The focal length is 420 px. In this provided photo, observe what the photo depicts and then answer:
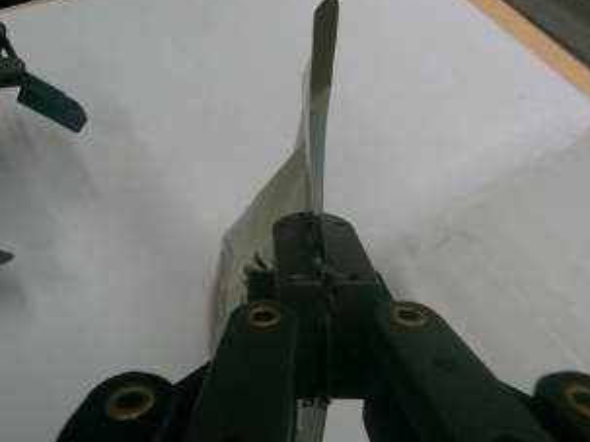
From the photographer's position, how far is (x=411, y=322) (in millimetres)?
72

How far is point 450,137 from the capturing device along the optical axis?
34.3 centimetres

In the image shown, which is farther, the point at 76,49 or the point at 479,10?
the point at 479,10

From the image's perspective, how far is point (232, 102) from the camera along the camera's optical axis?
33.6 cm

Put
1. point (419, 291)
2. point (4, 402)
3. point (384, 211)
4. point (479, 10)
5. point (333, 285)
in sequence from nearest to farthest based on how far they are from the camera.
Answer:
point (333, 285), point (4, 402), point (419, 291), point (384, 211), point (479, 10)

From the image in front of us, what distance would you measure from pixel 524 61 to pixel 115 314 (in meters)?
0.403

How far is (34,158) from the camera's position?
0.292 m

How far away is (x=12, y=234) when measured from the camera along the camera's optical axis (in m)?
0.264

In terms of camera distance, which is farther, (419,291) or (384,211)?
(384,211)

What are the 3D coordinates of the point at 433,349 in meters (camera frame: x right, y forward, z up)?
(0.021, 0.064, -0.019)

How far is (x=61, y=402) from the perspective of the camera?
8.75 inches

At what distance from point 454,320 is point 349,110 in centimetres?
17.9

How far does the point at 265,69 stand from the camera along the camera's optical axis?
0.357m

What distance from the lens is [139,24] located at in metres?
0.369

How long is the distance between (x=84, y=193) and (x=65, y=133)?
0.189 feet

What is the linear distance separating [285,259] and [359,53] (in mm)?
333

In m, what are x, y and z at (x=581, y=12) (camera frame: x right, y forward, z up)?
(0.978, 1.500, 0.714)
